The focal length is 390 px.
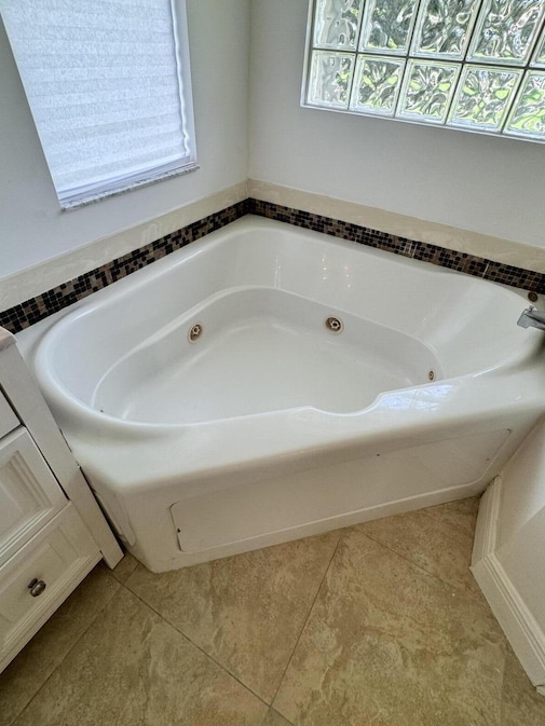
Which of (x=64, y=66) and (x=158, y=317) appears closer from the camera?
(x=64, y=66)

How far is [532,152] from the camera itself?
1184 mm

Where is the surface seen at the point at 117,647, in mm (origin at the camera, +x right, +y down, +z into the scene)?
(-405, 735, 1086)

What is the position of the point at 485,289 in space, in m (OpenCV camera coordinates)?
(0.81, -0.29, 1.43)

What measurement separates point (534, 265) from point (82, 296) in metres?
1.61

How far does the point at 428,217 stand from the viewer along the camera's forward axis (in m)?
1.47

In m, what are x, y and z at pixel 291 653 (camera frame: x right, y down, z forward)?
(0.05, 0.75, 1.09)

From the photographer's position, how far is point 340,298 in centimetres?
173

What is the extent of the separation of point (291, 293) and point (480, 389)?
3.18 ft

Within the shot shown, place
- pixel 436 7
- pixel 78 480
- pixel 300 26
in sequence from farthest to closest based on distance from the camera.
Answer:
pixel 300 26, pixel 436 7, pixel 78 480

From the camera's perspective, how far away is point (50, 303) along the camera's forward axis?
122cm

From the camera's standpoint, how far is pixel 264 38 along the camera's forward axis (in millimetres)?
1403

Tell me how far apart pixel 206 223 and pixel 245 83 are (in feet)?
1.98

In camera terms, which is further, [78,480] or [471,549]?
[471,549]

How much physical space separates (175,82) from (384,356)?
134 cm

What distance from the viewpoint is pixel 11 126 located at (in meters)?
0.93

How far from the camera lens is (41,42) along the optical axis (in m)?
0.92

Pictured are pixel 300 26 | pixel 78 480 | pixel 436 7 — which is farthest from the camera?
pixel 300 26

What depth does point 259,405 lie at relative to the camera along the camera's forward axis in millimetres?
1531

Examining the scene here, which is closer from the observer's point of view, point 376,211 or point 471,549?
point 471,549

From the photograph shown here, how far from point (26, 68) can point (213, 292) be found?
3.23ft

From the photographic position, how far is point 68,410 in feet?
3.16

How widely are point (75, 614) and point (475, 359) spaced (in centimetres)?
147
